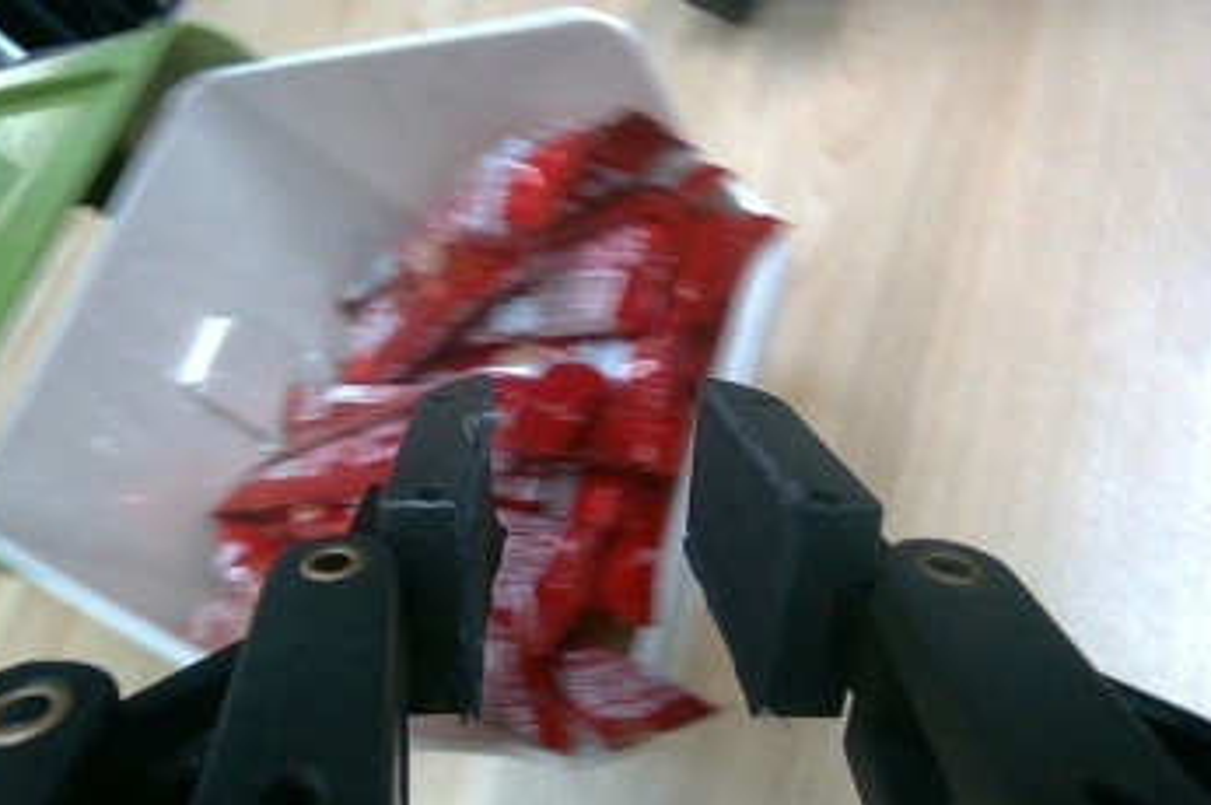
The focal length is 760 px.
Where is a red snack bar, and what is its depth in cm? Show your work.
Pixel: (631, 705)
Edges: (557, 667), (670, 730)
Span in pixels = sqrt((670 - 557)^2 + (730 - 667)^2) = 129 px
True span ≈ 2.3 cm
Distance = focal length * true span / span in pixels = 760 * 2.3 / 129 = 13.6 cm
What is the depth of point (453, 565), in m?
0.075
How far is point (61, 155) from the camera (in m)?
0.205
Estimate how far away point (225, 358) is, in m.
0.227
